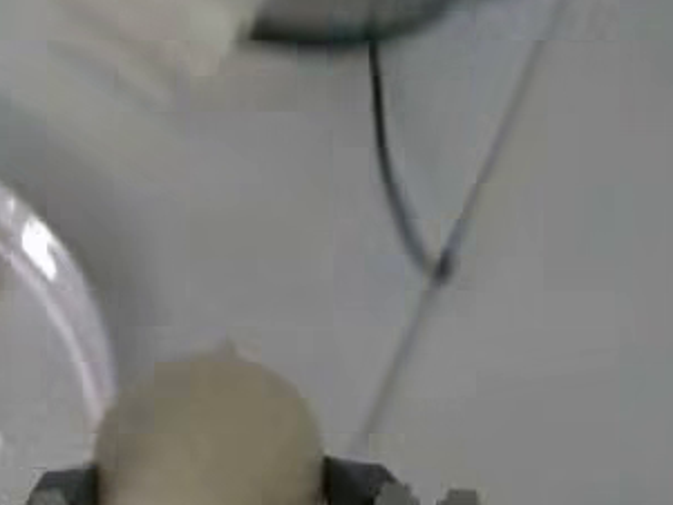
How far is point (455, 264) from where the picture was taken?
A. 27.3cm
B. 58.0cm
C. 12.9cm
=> B
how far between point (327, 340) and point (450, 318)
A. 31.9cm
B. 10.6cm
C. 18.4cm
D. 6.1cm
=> B
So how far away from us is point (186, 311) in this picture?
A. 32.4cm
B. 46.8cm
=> B
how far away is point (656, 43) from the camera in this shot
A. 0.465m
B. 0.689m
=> B
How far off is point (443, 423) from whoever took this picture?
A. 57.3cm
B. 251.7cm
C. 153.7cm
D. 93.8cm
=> A
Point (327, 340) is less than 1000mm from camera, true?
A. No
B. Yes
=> B
